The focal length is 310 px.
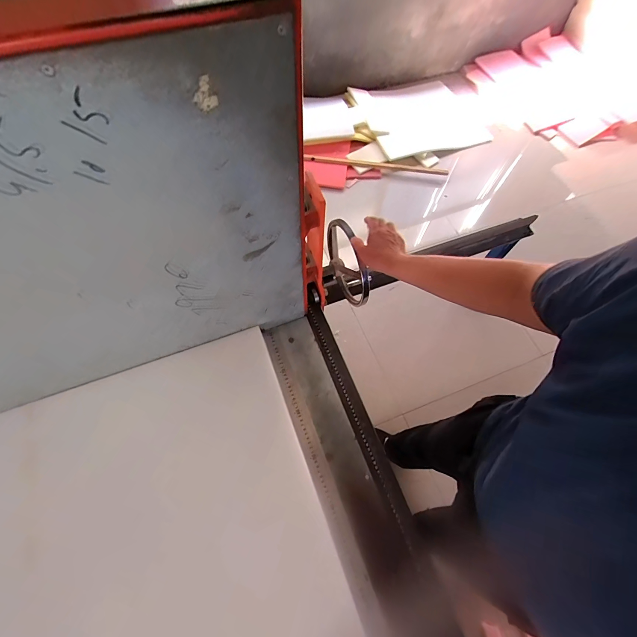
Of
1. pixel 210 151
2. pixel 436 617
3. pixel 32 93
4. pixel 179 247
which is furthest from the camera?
pixel 436 617

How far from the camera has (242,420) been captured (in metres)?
0.712

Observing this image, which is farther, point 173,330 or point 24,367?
point 24,367

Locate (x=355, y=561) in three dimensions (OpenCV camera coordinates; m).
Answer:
(0.071, 0.468, 0.590)

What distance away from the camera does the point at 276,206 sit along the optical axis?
413 mm

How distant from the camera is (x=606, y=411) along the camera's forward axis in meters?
0.214

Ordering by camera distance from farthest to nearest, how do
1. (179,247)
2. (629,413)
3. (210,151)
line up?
(179,247) → (210,151) → (629,413)

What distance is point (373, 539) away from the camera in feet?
1.973

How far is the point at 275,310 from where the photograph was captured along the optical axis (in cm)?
68.1

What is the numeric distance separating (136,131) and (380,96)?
2.541m

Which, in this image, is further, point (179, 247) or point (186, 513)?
point (186, 513)

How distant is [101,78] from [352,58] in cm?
251.4

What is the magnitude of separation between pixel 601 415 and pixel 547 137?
2.662 metres

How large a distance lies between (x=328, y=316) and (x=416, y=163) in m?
1.198

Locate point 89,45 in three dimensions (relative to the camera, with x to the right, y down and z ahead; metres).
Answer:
(-0.158, -0.189, 0.211)

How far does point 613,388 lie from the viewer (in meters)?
0.212

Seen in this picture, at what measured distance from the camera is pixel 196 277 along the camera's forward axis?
0.476m

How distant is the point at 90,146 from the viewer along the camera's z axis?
0.879ft

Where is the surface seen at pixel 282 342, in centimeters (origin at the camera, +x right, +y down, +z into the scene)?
(-8.8, 6.0, 75.5)

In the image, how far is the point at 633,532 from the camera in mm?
194

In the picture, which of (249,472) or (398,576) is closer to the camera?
(398,576)

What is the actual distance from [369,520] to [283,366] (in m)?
0.364

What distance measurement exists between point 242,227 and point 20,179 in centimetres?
22.2
